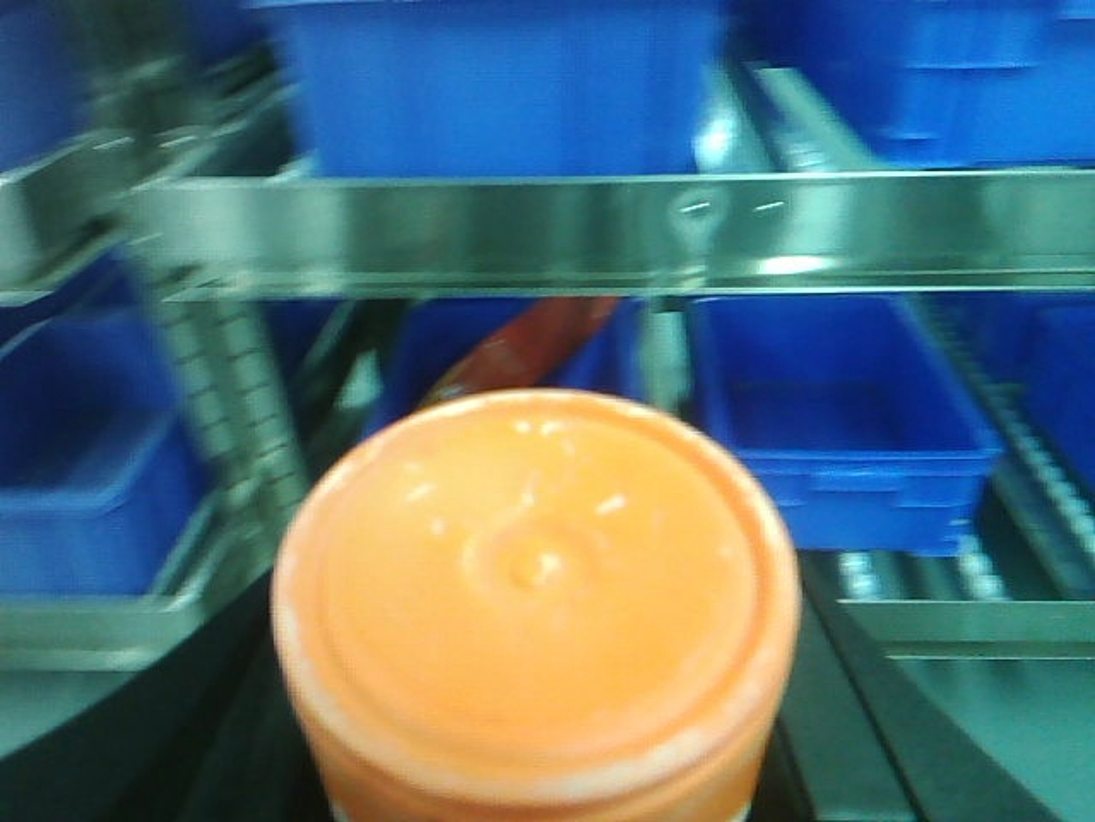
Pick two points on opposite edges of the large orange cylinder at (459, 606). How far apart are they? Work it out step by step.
Actual size ~ 5.1 cm
Opposite edges: (272, 606), (799, 606)
Size in pixels = 799 - 272 = 527 px
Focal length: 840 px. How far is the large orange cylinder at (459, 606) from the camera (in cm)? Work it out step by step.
Depth = focal length * actual size / size in pixels = 840 * 5.1 / 527 = 8.1 cm
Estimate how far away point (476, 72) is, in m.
0.642
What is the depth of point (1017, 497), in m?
1.054
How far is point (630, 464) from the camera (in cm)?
9.5
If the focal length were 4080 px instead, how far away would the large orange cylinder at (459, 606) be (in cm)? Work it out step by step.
Depth = focal length * actual size / size in pixels = 4080 * 5.1 / 527 = 39.5 cm
